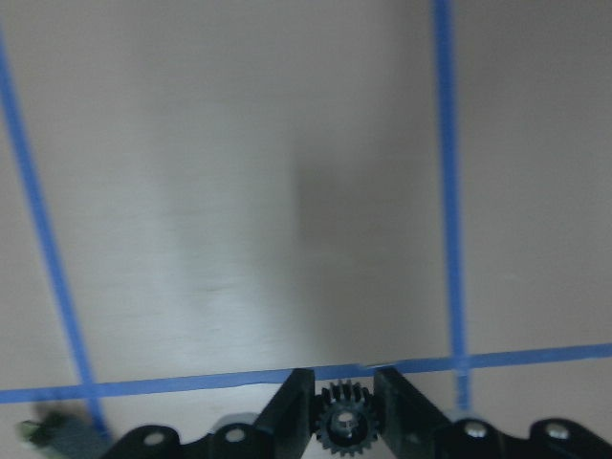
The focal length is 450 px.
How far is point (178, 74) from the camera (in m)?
0.241
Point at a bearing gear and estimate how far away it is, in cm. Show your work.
Pixel: (347, 425)
Edges: (318, 418), (375, 418)
Span in the image = 375 - 318 = 57 px
Real span ≈ 1.8 cm
Distance = focal length × real span / span in the image = 450 × 1.8 / 57 = 14.2 cm
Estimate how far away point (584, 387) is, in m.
0.304
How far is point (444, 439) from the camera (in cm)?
10.3
